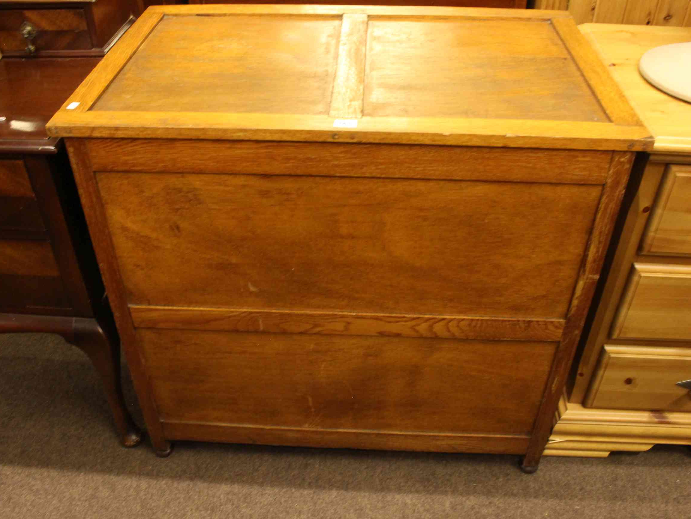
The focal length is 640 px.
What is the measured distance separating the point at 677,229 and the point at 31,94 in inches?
43.3

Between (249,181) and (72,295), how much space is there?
0.41 metres

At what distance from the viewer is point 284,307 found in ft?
3.56

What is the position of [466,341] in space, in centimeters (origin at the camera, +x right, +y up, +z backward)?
(21, -14, -112)

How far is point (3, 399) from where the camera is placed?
4.86ft

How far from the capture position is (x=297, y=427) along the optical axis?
1.28 meters

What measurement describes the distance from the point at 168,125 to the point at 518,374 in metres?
0.74

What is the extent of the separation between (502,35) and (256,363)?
743 millimetres

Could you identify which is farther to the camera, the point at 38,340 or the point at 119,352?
the point at 38,340

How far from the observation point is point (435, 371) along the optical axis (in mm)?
1165

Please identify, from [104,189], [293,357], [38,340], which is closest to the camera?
[104,189]

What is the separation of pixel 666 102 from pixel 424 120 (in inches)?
17.2

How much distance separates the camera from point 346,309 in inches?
42.5

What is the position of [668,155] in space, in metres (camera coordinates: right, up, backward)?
(0.48, 0.15, -0.95)

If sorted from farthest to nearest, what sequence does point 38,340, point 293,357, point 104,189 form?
point 38,340, point 293,357, point 104,189

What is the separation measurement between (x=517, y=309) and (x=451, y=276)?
0.13m

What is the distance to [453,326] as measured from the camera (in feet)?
3.56

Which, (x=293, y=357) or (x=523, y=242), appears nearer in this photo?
(x=523, y=242)

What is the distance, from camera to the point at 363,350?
1.14 meters

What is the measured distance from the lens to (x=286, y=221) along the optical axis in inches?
38.5

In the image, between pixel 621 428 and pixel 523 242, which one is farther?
pixel 621 428

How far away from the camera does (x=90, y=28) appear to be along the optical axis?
3.94 feet

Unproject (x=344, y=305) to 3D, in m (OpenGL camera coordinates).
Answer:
(0.00, -0.08, -1.08)
